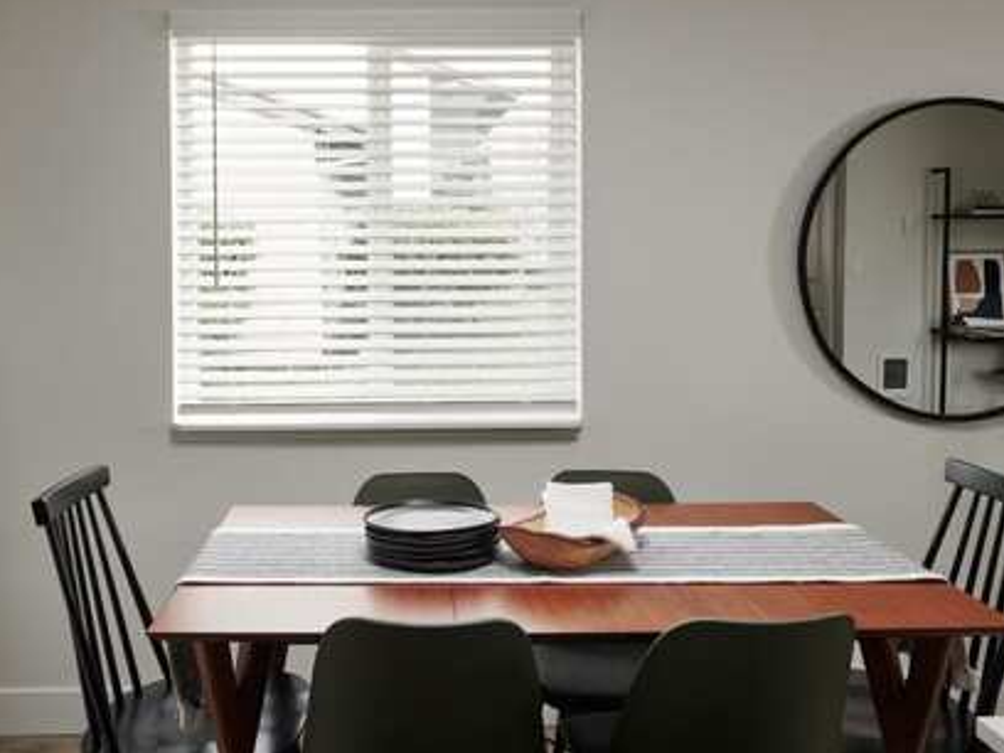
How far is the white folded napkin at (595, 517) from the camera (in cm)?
280.7
